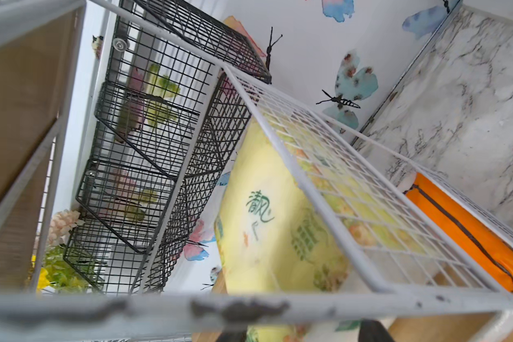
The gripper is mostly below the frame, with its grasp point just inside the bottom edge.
Straight-line range from the fingertips to the pale yellow tissue pack at x=281, y=253: 32 millimeters.
